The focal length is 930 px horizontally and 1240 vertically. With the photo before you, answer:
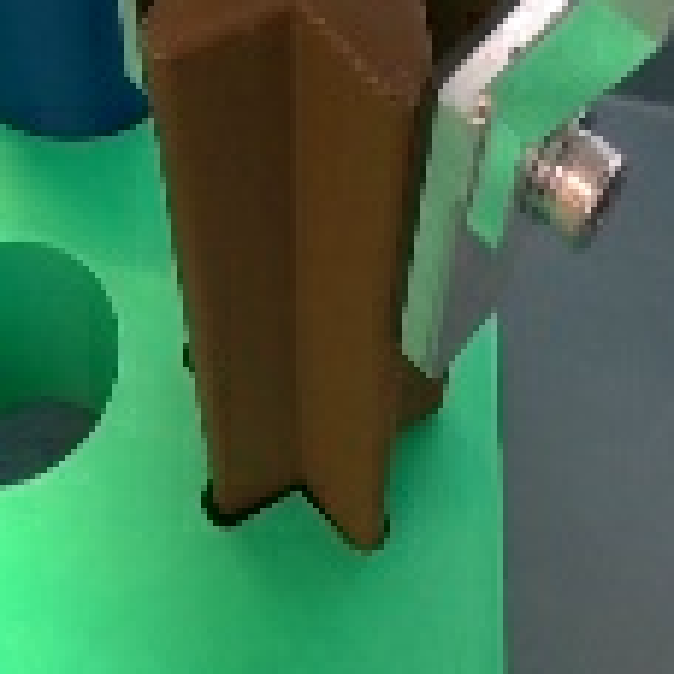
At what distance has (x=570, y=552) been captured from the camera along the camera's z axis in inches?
9.92

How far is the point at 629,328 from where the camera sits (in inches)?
11.47

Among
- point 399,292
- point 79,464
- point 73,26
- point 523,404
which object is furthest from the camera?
point 523,404

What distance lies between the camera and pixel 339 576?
7.31 inches

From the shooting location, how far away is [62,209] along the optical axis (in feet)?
0.736

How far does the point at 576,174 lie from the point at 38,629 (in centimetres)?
12.2

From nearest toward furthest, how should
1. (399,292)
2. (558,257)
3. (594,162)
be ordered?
1. (594,162)
2. (399,292)
3. (558,257)

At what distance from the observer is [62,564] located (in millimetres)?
180

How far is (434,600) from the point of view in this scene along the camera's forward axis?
7.31 inches

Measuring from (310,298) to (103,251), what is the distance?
8.8 cm

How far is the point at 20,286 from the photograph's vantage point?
22.7 centimetres

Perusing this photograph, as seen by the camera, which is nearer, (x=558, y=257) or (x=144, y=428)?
(x=144, y=428)

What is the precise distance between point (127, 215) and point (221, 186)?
0.103 m

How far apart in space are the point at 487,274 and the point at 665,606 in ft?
0.471

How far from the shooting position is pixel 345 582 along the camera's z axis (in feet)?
0.609

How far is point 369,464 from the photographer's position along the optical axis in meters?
0.164

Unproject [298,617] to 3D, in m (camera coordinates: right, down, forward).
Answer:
(-0.008, 0.041, 0.181)

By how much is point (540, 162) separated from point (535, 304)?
18.8cm

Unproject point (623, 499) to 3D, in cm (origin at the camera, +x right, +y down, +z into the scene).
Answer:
(7.9, 3.4, 26.2)

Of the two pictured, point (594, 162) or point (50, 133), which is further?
point (50, 133)

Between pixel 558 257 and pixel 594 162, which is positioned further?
pixel 558 257

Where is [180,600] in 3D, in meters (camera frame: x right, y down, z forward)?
(-0.031, 0.039, 0.180)
